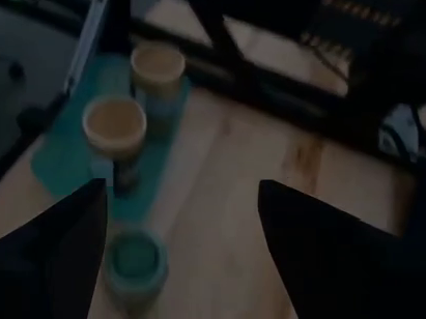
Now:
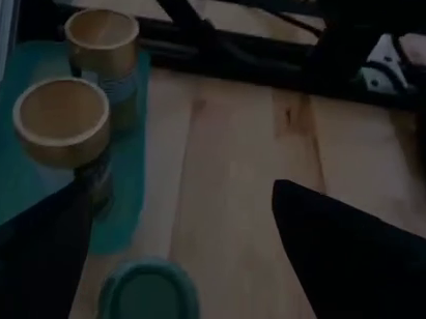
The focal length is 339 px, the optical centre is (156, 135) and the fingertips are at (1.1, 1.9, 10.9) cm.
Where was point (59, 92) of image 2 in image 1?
[115, 108]
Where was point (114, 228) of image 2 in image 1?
[133, 205]
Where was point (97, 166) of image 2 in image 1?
[130, 161]
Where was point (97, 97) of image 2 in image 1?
[140, 117]
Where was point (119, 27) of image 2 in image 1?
[170, 66]
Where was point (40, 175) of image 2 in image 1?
[91, 158]
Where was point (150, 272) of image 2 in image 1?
[145, 241]
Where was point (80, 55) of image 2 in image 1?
[136, 80]
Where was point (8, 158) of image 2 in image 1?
[73, 139]
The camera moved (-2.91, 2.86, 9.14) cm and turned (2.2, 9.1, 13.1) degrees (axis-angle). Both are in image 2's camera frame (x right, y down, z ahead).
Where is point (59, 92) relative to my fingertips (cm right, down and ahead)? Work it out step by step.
In image 1: (115, 108)
Lens distortion: small
Corrected for the turn = (115, 108) rotated by (-2.2, -9.1, -13.1) degrees = (56, 137)
Shift in y = 137 - 92 = 45 px
Pixels from centre = 137 - 135 = 2 px
Depth = (focal length · move down - pixels from centre · move ahead) / shift = (339 · 2.86 - 2 · 9.14) / 45 = (969.54 - 18.28) / 45 = 951.26 / 45 = 21.1 cm
Right of the camera = (x - centre x) · depth / focal length = (59 - 156) · 21.1 / 339 = -6.0 cm
Down from the camera = (y - centre y) · depth / focal length = (92 - 135) · 21.1 / 339 = -2.7 cm
Offset = (right, down, depth) - fingertips = (-6.0, -2.7, 21.1) - (1.1, 1.9, 10.9) = (-7.1, -4.6, 10.2) cm
If I closed now, would that point be between the fingertips? no
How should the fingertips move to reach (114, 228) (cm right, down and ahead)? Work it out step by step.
In image 1: (133, 205)
Lens distortion: small
Corrected for the turn = (133, 205) rotated by (-2.2, -9.1, -13.1) degrees = (97, 230)
Shift in x = 97 - 114 = -17 px
Pixels from centre = 97 - 156 = -59 px
Depth = (focal length · move right - pixels from centre · move ahead) / shift = (339 · (-2.91) - (-59) · 9.14) / (-17) = (-986.49 - (-539.26)) / (-17) = -447.23 / (-17) = 26.3 cm
Right of the camera = (x - centre x) · depth / focal length = (114 - 156) · 26.3 / 339 = -3.3 cm
Down from the camera = (y - centre y) · depth / focal length = (228 - 135) · 26.3 / 339 = 7.2 cm
Offset = (right, down, depth) - fingertips = (-3.3, 7.2, 26.3) - (1.1, 1.9, 10.9) = (-4.4, 5.3, 15.4) cm
If I closed now, would that point be between the fingertips? no
